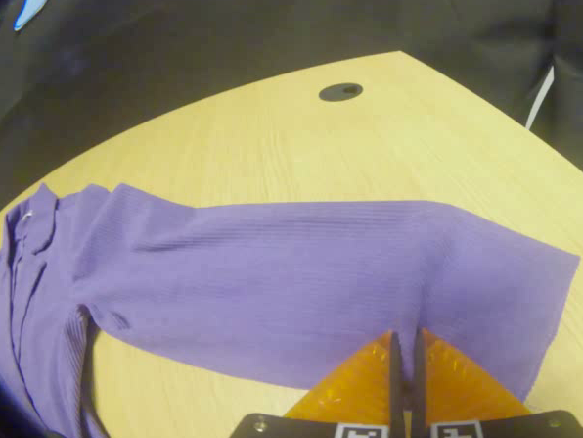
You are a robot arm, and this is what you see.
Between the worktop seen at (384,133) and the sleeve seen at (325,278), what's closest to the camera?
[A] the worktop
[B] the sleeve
B

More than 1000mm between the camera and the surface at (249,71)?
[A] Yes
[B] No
B

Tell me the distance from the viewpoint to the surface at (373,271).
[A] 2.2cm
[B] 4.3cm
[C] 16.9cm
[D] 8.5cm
C

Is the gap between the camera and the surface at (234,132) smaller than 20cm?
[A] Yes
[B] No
B

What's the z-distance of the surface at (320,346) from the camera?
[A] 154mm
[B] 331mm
A

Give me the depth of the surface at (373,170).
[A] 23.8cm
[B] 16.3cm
A

